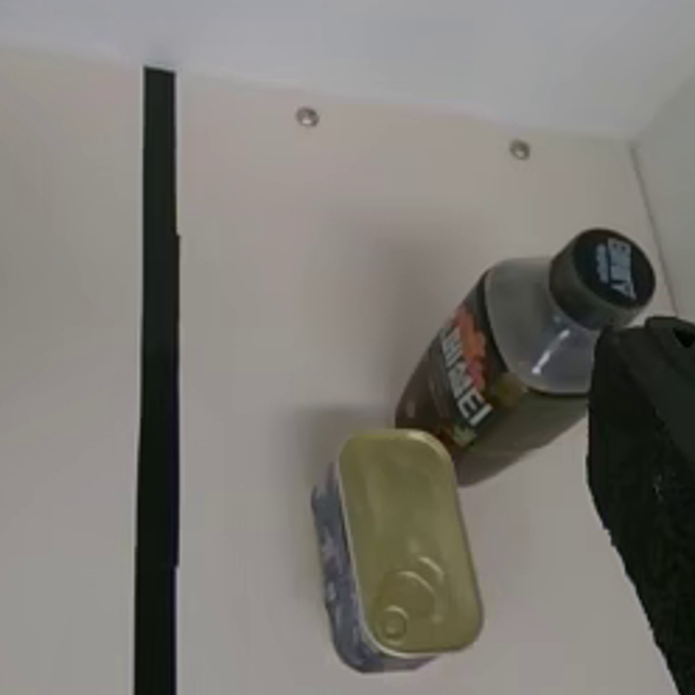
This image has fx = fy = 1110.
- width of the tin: 2.6 inches
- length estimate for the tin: 4.0 inches
